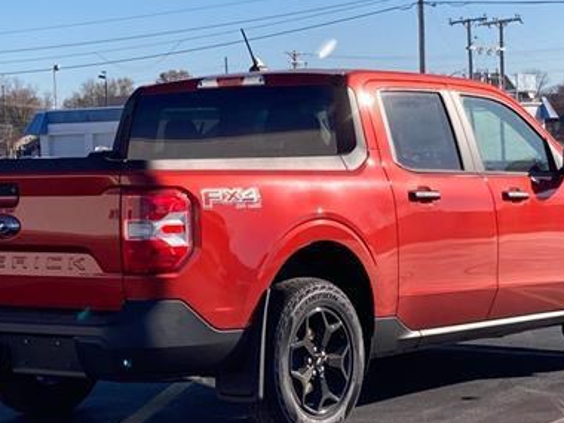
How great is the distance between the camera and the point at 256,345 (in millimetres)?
5145

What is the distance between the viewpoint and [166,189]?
4.76 meters

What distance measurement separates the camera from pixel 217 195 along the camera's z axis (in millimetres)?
4921

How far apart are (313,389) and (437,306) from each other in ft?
3.36

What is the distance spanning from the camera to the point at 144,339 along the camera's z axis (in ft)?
15.6

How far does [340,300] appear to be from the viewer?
5554 millimetres

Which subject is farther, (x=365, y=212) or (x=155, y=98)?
(x=155, y=98)

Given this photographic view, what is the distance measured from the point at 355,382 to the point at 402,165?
1.26 meters

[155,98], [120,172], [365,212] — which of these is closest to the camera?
[120,172]

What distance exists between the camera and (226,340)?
16.4 ft

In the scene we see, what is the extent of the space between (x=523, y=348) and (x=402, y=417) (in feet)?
8.37

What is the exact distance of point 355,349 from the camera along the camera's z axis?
5.67m

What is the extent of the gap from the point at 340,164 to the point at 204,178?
105cm

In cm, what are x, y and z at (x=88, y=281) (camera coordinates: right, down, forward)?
(-89, 32, 489)

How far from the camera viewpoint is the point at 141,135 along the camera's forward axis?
6759mm

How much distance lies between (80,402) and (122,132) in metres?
1.77

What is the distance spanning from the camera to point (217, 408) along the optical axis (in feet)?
21.8

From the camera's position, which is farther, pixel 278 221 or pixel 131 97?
pixel 131 97

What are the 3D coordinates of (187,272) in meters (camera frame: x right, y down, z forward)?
(-0.43, 0.27, 4.81)

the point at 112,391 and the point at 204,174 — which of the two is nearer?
the point at 204,174

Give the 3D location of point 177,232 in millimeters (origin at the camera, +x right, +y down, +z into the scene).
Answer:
(-470, 93, 4786)

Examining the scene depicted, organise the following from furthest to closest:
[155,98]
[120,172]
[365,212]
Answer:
[155,98] → [365,212] → [120,172]

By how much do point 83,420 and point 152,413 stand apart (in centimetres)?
42
